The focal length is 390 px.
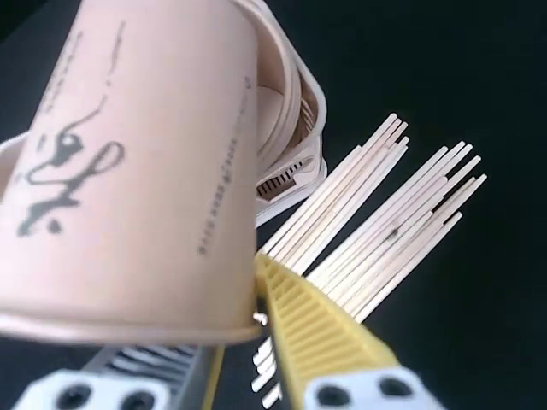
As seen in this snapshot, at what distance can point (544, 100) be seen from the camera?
11.34 inches

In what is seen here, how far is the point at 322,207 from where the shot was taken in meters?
0.31

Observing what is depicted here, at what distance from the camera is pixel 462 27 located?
0.30 meters

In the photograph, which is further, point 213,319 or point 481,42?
point 481,42

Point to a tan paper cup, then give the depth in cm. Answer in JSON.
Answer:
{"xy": [129, 163], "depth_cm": 9.0}

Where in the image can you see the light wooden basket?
(295,175)

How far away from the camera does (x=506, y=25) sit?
29.7cm

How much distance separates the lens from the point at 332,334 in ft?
0.31

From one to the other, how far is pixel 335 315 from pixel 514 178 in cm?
25.5

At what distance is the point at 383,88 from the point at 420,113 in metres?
0.03

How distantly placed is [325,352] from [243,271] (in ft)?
0.11

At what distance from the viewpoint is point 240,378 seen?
308mm

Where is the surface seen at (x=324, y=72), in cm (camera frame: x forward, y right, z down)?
(31.7, 4.9, -10.4)

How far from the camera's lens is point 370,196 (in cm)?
30.2

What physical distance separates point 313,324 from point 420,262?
0.22 metres

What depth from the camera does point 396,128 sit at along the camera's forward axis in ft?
1.00

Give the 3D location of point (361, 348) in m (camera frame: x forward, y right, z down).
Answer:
(0.088, 0.022, 0.033)

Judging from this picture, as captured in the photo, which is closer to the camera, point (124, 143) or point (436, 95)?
point (124, 143)
